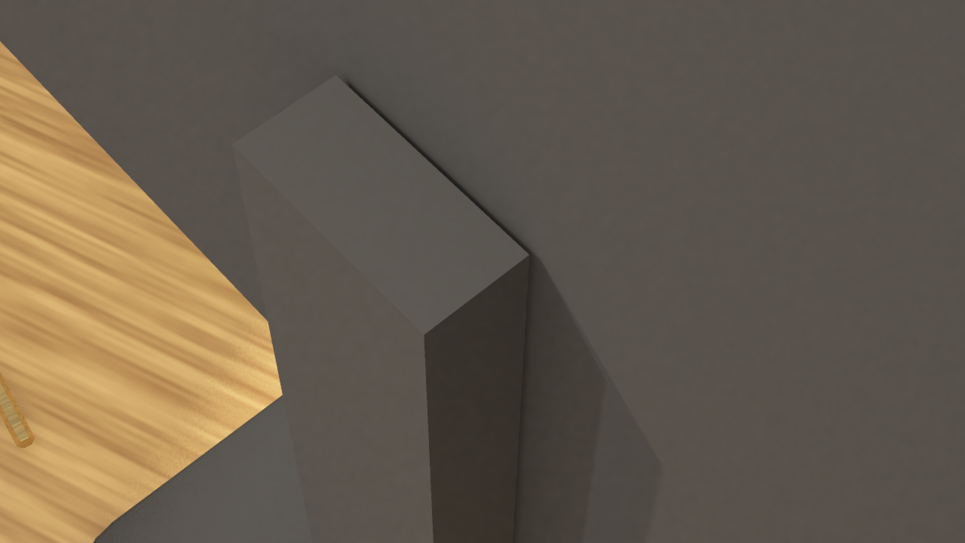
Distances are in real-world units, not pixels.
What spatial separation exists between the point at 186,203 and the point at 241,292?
3.1cm

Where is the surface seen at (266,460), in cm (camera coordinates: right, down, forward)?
(-7.5, 6.5, 57.4)

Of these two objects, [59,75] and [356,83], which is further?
[59,75]

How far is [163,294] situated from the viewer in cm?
62.1

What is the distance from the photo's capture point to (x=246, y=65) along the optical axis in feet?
1.19

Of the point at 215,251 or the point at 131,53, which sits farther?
the point at 215,251

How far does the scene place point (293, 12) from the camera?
323 mm

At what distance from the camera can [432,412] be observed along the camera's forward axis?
31.7cm

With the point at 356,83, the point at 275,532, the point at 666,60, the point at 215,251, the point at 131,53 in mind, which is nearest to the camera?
the point at 666,60

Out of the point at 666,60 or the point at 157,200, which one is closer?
the point at 666,60

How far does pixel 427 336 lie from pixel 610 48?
7.5 cm

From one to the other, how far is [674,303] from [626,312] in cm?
1.7

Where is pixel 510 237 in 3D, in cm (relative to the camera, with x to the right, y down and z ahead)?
(0.5, -0.6, 30.1)

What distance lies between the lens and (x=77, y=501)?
22.70 inches

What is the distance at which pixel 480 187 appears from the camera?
0.991ft

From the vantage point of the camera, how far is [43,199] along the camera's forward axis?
2.112 feet

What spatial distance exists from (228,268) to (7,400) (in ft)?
0.52

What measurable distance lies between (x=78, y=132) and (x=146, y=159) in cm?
20.0

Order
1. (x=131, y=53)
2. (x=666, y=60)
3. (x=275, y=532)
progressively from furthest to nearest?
(x=275, y=532), (x=131, y=53), (x=666, y=60)

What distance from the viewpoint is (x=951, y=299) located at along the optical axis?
209 millimetres

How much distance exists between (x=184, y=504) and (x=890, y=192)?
40.0 centimetres

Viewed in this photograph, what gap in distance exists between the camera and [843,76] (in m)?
0.20

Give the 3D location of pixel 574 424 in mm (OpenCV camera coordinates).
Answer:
(19, 31, 335)
